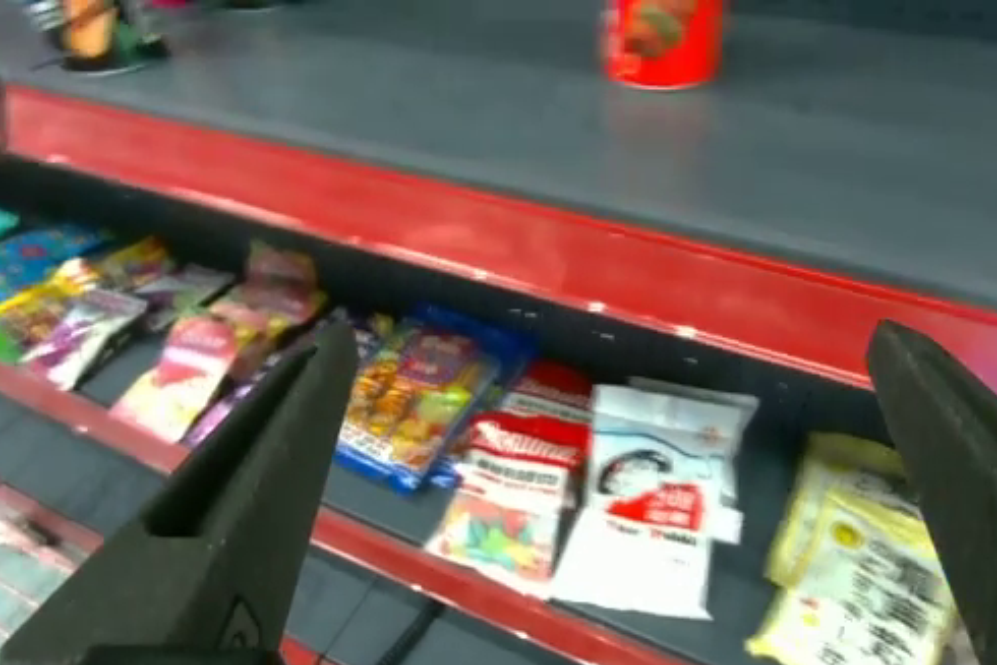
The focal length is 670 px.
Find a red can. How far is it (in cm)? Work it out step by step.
Location: (666, 41)
Endpoints: (605, 44), (719, 44)
Size in pixels = 719 - 605 = 114 px
Actual size ≈ 6.4 cm
Distance = focal length · actual size / size in pixels = 670 · 6.4 / 114 = 37.6 cm
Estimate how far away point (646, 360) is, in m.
0.77
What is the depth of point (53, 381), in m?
0.81
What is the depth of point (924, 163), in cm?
32.3
